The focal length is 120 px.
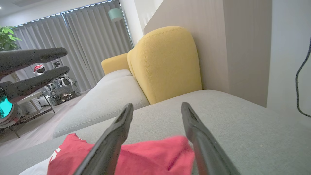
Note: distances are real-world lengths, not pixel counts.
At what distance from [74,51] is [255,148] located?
13.431 feet

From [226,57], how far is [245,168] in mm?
431

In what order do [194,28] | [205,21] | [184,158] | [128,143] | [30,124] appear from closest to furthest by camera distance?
[184,158]
[128,143]
[205,21]
[194,28]
[30,124]

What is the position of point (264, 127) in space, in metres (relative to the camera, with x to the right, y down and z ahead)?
(0.238, 0.066, 0.255)

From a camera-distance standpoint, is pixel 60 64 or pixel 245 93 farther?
pixel 60 64

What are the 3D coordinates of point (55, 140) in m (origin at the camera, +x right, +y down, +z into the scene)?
(-0.375, 0.164, 0.436)

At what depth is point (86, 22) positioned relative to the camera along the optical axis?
3.126 metres

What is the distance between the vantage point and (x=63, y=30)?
119.84 inches

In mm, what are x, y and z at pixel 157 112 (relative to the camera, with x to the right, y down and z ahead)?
(7, 56, 426)

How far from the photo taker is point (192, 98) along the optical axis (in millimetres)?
477

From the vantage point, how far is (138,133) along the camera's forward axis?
0.336m

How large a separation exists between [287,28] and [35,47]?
14.917 ft

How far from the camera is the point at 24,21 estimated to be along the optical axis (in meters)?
2.740

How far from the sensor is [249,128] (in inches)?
10.40

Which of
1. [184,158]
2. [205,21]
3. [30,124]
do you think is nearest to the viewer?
[184,158]

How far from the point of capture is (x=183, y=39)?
0.574 meters

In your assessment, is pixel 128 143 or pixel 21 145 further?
pixel 21 145

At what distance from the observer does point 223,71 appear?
52.3 cm

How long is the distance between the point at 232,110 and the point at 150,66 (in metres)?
0.391

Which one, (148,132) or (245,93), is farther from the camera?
(245,93)

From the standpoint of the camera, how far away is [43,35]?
2964 mm

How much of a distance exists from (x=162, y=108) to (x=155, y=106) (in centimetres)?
5.2

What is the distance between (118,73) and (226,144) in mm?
2063
